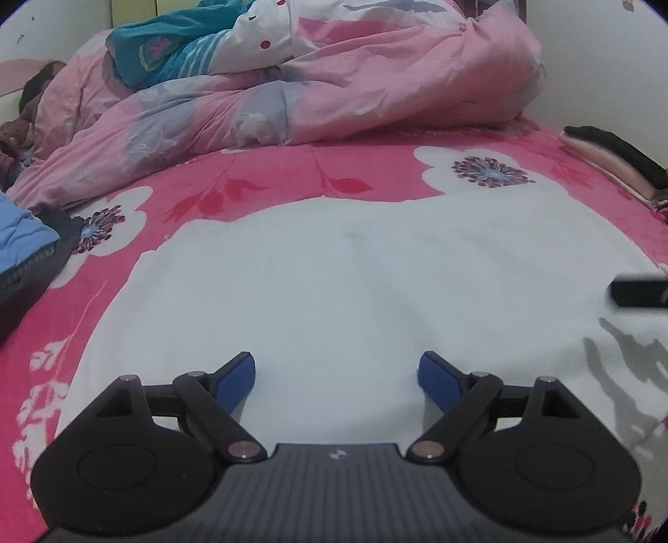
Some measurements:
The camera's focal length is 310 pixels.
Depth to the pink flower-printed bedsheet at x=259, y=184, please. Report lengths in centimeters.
40
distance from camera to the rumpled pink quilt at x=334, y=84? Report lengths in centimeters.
54
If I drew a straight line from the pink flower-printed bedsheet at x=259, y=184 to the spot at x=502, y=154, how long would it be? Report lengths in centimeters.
43
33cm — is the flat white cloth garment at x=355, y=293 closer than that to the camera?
yes
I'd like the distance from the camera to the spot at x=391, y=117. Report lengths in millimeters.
470
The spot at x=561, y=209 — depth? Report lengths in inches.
11
